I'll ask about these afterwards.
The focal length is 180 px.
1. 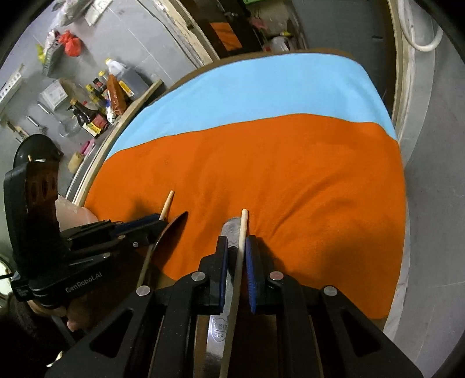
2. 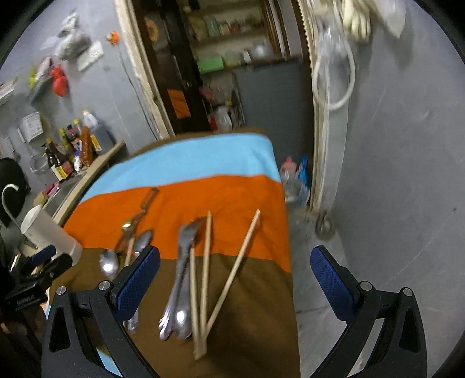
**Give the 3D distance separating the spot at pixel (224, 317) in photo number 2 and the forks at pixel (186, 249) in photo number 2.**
approximately 3.8 inches

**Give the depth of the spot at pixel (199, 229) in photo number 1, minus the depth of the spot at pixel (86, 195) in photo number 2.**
-10.1 inches

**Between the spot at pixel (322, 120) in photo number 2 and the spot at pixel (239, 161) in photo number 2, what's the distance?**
approximately 22.1 inches

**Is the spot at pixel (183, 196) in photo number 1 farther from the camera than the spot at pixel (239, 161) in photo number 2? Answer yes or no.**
no

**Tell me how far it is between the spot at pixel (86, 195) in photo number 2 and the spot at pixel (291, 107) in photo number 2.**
approximately 44.0 inches

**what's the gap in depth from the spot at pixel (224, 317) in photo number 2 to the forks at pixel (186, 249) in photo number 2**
approximately 2.5 inches

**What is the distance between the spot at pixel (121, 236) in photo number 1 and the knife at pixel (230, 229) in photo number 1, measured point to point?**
approximately 3.5 inches

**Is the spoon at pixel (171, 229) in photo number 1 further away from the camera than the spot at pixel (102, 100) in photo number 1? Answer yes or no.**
no

